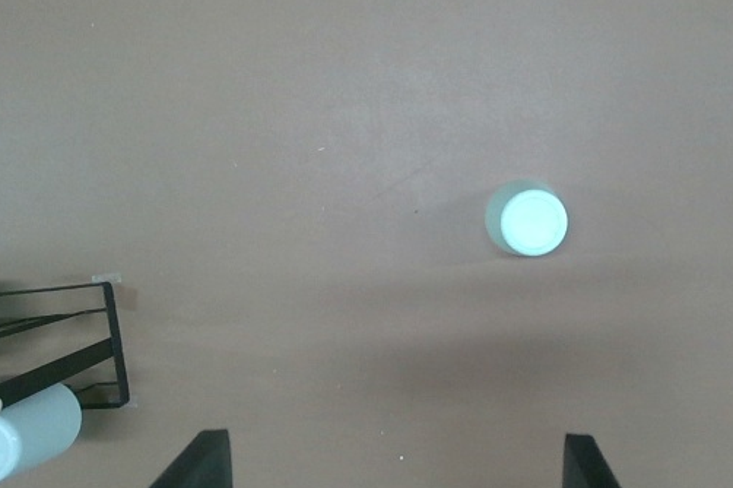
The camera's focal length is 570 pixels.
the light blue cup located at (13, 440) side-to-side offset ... 0.32 m to the left.
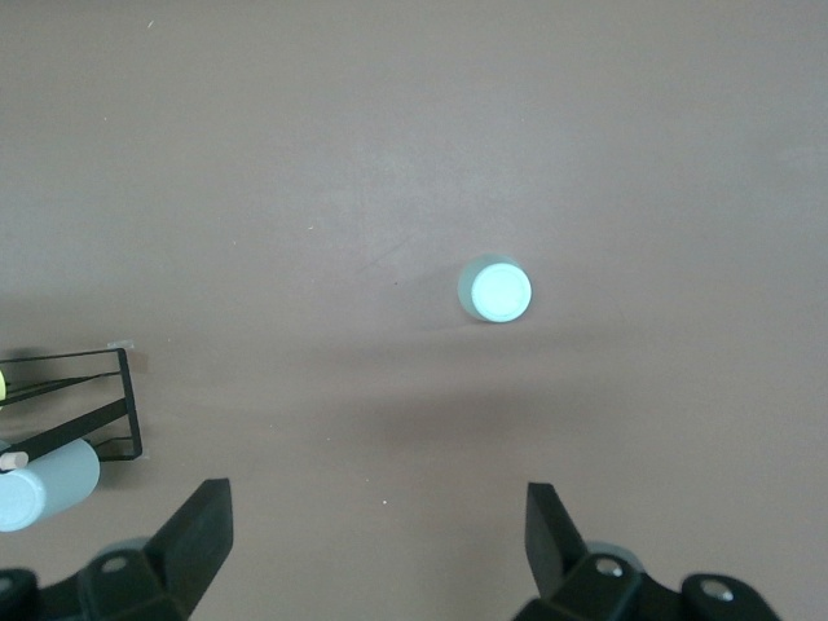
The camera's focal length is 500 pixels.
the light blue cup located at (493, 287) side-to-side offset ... 0.08 m to the right.
